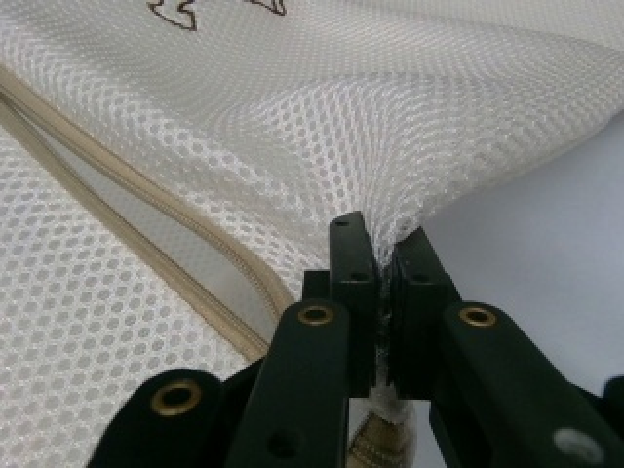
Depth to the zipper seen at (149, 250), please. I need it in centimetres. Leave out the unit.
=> 12.9
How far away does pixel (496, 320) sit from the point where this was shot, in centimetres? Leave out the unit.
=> 6.7
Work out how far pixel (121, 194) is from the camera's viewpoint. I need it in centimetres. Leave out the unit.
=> 14.5
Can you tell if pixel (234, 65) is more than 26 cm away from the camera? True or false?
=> False.
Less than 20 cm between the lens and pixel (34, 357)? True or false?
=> True.
